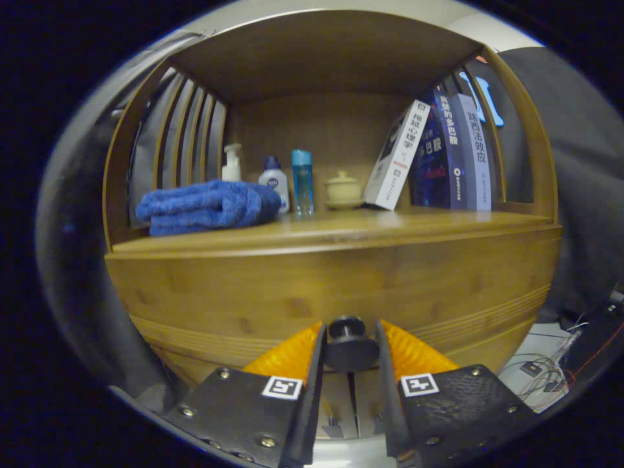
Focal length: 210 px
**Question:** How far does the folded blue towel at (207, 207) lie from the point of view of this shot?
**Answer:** Around 20.9 cm.

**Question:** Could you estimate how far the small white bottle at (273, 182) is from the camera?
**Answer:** Depth: 42.7 cm.

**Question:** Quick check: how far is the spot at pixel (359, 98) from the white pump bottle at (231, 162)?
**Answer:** Around 37.2 cm, point to point.

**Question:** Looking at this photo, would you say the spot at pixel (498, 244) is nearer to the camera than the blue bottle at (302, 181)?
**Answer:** Yes.

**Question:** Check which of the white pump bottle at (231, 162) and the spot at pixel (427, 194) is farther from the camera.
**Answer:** The white pump bottle at (231, 162) lies farther out.

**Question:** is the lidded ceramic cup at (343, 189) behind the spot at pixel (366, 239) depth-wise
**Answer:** Yes.

